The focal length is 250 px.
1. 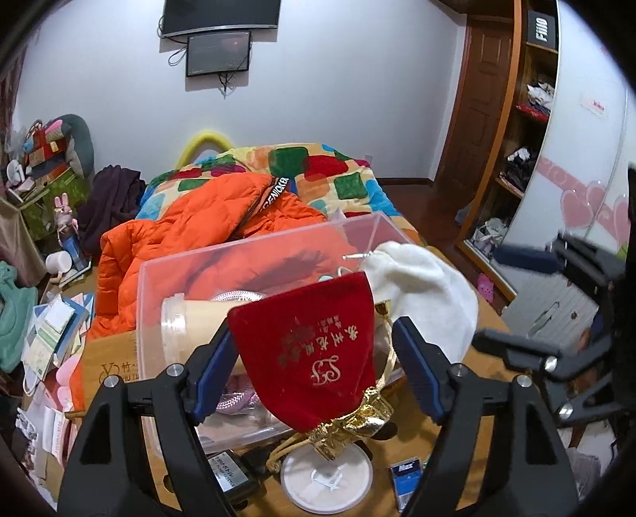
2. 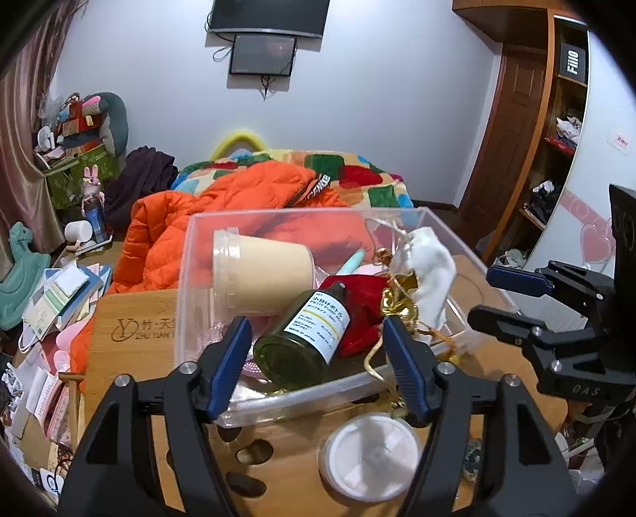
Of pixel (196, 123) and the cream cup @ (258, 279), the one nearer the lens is the cream cup @ (258, 279).
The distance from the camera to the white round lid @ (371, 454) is four inches.
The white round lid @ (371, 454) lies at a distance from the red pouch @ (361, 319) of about four inches.
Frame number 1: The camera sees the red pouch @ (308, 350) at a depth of four inches.
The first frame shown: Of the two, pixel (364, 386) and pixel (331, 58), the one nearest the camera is pixel (364, 386).
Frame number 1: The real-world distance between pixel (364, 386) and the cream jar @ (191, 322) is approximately four inches.
